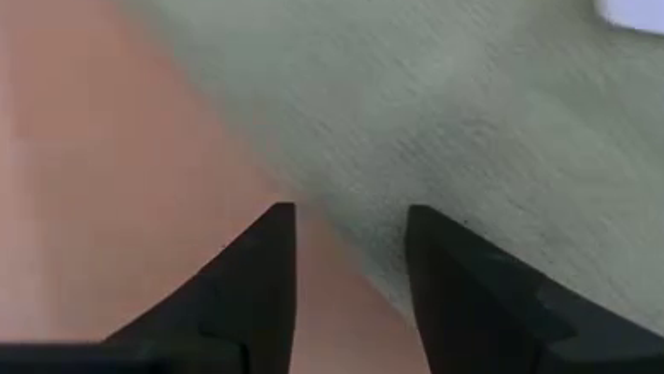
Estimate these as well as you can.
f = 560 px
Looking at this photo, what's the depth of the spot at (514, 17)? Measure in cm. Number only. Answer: 11.4
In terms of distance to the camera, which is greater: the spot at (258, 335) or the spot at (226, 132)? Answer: spot at (226, 132)
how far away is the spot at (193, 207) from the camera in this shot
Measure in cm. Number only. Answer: 12.2
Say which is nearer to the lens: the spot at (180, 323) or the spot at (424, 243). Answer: spot at (180, 323)
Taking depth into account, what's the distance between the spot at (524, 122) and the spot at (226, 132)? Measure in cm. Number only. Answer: 6.3
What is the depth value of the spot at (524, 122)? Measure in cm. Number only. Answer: 11.4
